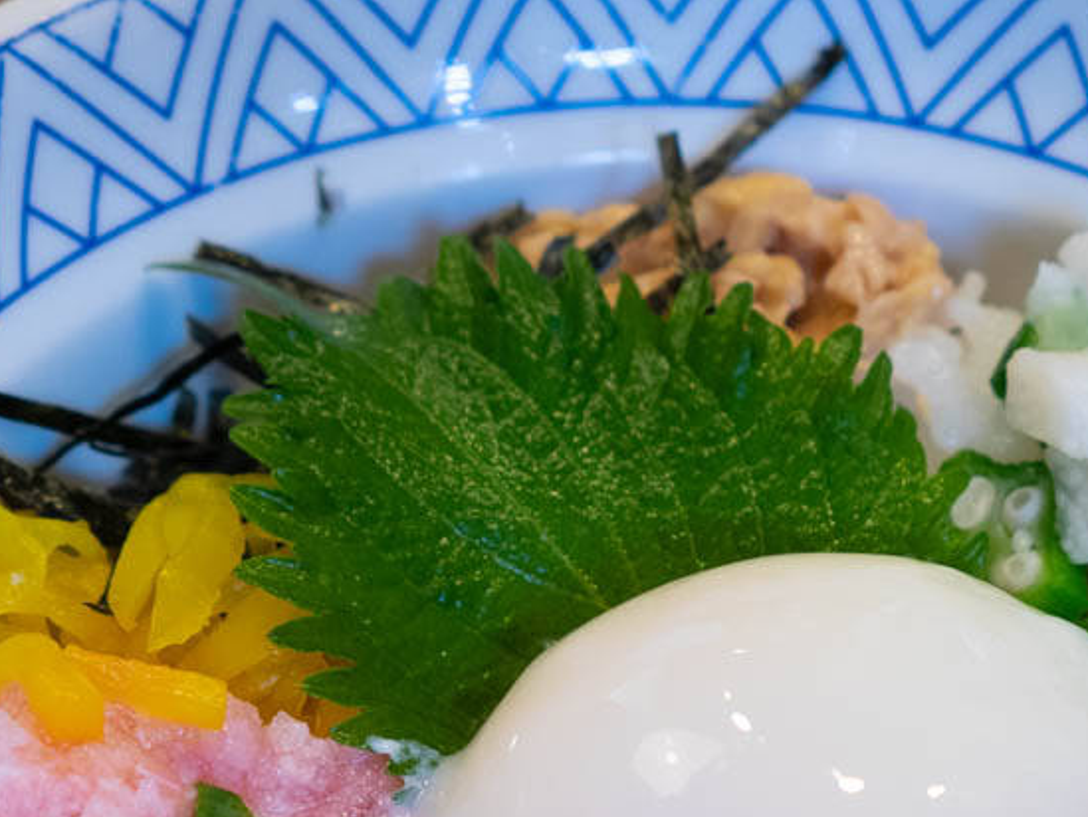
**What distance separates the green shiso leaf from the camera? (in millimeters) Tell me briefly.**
Depth: 225mm.

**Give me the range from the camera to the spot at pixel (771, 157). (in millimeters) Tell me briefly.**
Depth: 247mm.

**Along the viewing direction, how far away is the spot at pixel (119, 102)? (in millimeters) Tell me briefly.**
About 231mm.

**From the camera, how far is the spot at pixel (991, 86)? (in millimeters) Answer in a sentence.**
The spot at pixel (991, 86) sits about 243mm away.

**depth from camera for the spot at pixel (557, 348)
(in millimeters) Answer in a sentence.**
The spot at pixel (557, 348) sits about 229mm away.

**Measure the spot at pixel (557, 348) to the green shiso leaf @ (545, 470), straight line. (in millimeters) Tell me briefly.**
Approximately 11mm.

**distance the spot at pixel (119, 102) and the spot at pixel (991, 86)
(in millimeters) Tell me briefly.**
Looks like 74mm.

